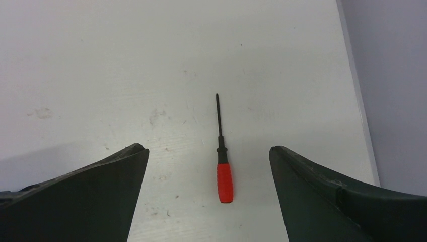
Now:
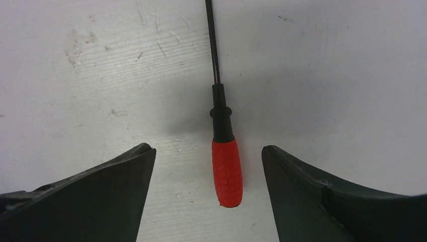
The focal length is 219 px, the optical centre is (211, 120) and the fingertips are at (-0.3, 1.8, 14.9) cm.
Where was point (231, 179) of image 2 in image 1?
[227, 184]
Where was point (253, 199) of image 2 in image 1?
[239, 205]
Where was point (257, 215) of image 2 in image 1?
[241, 216]
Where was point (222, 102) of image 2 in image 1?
[223, 144]
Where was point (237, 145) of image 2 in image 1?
[230, 169]
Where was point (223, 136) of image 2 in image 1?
[223, 160]
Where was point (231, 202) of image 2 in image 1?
[226, 199]
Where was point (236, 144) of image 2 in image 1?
[230, 168]
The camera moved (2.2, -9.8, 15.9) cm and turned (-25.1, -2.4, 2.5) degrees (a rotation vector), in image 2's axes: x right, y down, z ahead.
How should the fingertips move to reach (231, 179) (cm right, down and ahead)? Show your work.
Match in image 1: (227, 184)
Lens distortion: small
With the camera's turn undone = (227, 184) rotated by (25.1, 2.4, -2.5) degrees = (236, 85)
Parallax in y = 85 − 179 = -94 px
Pixels from centre = 85 − 120 = -35 px
Depth = (focal length × move down − pixels from centre × move ahead) / parallax = (219 × (-9.8) − (-35) × 15.9) / (-94) = (-2146.2 − (-556.5)) / (-94) = -1589.7 / (-94) = 16.9 cm
Right of the camera = (x − centre x) × depth / focal length = (231 − 211) × 16.9 / 219 = 1.5 cm
Down from the camera = (y − centre y) × depth / focal length = (179 − 120) × 16.9 / 219 = 4.6 cm
From the fingertips = (right, down, depth) − fingertips = (1.5, 4.6, 16.9) − (-0.3, 1.8, 14.9) = (1.8, 2.8, 2.0) cm
Would closing now pinch that exact spot? no
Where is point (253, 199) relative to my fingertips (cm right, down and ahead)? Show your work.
Match in image 1: (239, 205)
Lens distortion: small
With the camera's turn undone = (239, 205) rotated by (25.1, 2.4, -2.5) degrees = (248, 104)
Parallax in y = 104 − 199 = -95 px
Pixels from centre = 104 − 120 = -16 px
Depth = (focal length × move down − pixels from centre × move ahead) / parallax = (219 × (-9.8) − (-16) × 15.9) / (-95) = (-2146.2 − (-254.4)) / (-95) = -1891.8 / (-95) = 19.9 cm
Right of the camera = (x − centre x) × depth / focal length = (253 − 211) × 19.9 / 219 = 3.8 cm
Down from the camera = (y − centre y) × depth / focal length = (199 − 120) × 19.9 / 219 = 7.2 cm
From the fingertips = (right, down, depth) − fingertips = (3.8, 7.2, 19.9) − (-0.3, 1.8, 14.9) = (4.1, 5.4, 5.0) cm
Would closing now pinch that exact spot? no
